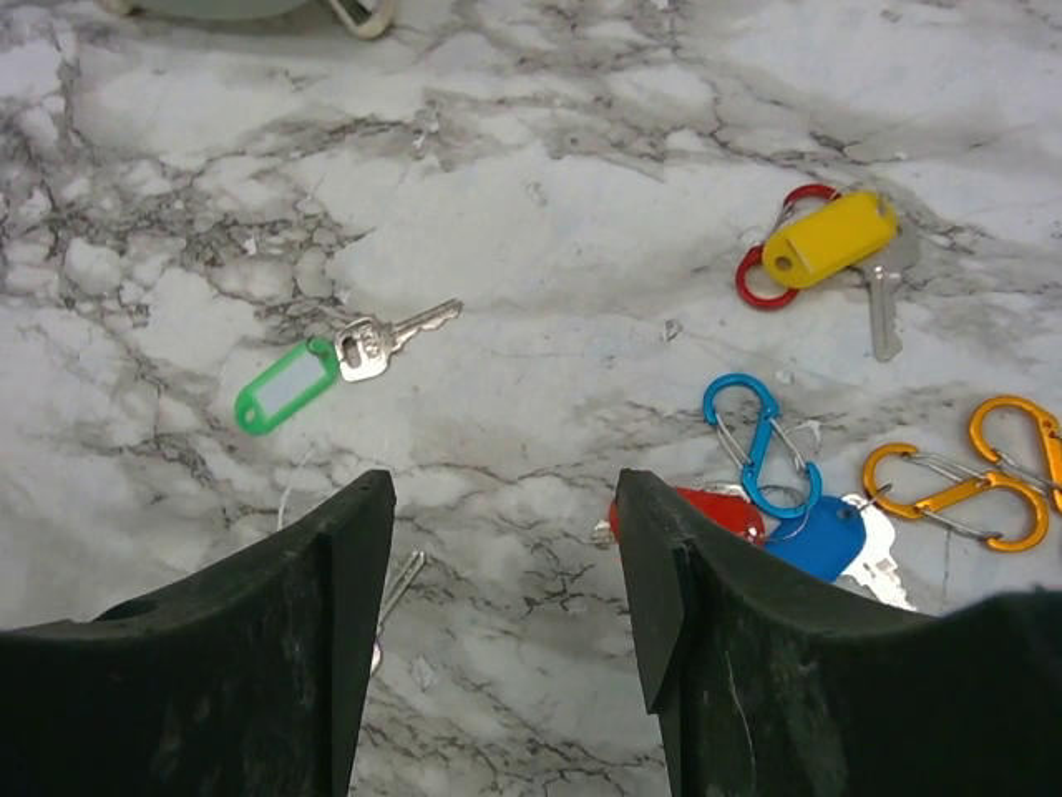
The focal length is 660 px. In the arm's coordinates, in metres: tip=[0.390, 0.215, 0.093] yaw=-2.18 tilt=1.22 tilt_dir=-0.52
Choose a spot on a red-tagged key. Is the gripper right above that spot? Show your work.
Red-tagged key: pixel (697, 512)
Where the gripper would land: (562, 528)
Offset right in the image ≈ 0.042 m
Offset up in the image ≈ -0.013 m (measured parallel to the ground, though from here the point appears above the landing spot)
Image right, in the arm's axes = (cos(yaw), sin(yaw)) = (cos(-2.18), sin(-2.18)) = (-0.572, -0.820)
Image up, in the arm's axes = (-sin(yaw), cos(yaw)) = (0.820, -0.572)
Move = offset right · image right + offset up · image up = 0.042 · (-0.572, -0.820) + (-0.013) · (0.820, -0.572) = (-0.035, -0.027) m
Goal = tip + move = (0.390, 0.215) + (-0.035, -0.027) = (0.355, 0.188) m
Distance to move = √((-0.035)² + (-0.027)²) = 0.044 m
Lined up (within 0.02 m)? 0.044 ≥ 0.02, so no
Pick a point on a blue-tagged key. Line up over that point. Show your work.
Blue-tagged key: pixel (822, 540)
Where the gripper would land: (562, 528)
Offset right in the image ≈ 0.081 m
Offset up in the image ≈ -0.008 m
Image right, in the arm's axes = (cos(yaw), sin(yaw)) = (cos(-2.18), sin(-2.18)) = (-0.572, -0.820)
Image up, in the arm's axes = (-sin(yaw), cos(yaw)) = (0.820, -0.572)
Move = offset right · image right + offset up · image up = 0.081 · (-0.572, -0.820) + (-0.008) · (0.820, -0.572) = (-0.053, -0.062) m
Goal = tip + move = (0.390, 0.215) + (-0.053, -0.062) = (0.337, 0.153) m
Distance to move = √((-0.053)² + (-0.062)²) = 0.082 m
Already lined up (within 0.02 m)? 0.082 ≥ 0.02, so no
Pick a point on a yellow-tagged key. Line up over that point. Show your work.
Yellow-tagged key: pixel (827, 241)
Where the gripper would land: (562, 528)
Offset right in the image ≈ 0.095 m
Offset up in the image ≈ 0.089 m
Image right, in the arm's axes = (cos(yaw), sin(yaw)) = (cos(-2.18), sin(-2.18)) = (-0.572, -0.820)
Image up, in the arm's axes = (-sin(yaw), cos(yaw)) = (0.820, -0.572)
Move = offset right · image right + offset up · image up = 0.095 · (-0.572, -0.820) + 0.089 · (0.820, -0.572) = (0.019, -0.129) m
Goal = tip + move = (0.390, 0.215) + (0.019, -0.129) = (0.409, 0.086) m
Distance to move = √(0.019² + (-0.129)²) = 0.130 m
Already lined up (within 0.02 m)? 0.130 ≥ 0.02, so no
